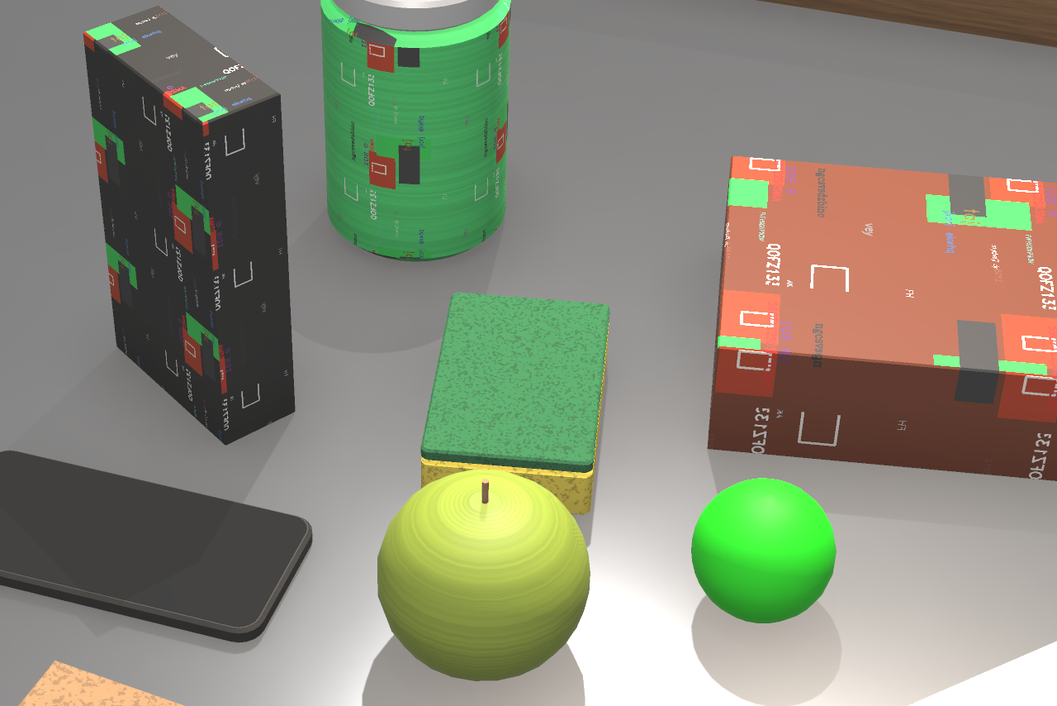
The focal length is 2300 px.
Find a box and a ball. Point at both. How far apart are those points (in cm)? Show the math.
Box: at (194, 220), depth ≈ 92.5 cm
Ball: at (763, 550), depth ≈ 87.8 cm
Gap in the image plane ≈ 25.8 cm
Depth gap = 92.5 - 87.8 = 4.7 cm
Distance = √(gap in the image plane² + depth gap²) = √(25.8² + 4.7²) = 26.2 cm
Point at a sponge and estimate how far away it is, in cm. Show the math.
Location: (519, 393)
Edges: (432, 391), (600, 410)
Span in the image = √((600 - 432)² + (410 - 391)²) = 169 px
Actual span ≈ 7.2 cm
Distance = focal length × actual span / span in the image = 2300 × 7.2 / 169 = 98.0 cm
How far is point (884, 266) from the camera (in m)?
1.008
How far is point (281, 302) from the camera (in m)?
0.966
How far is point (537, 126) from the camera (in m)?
1.193
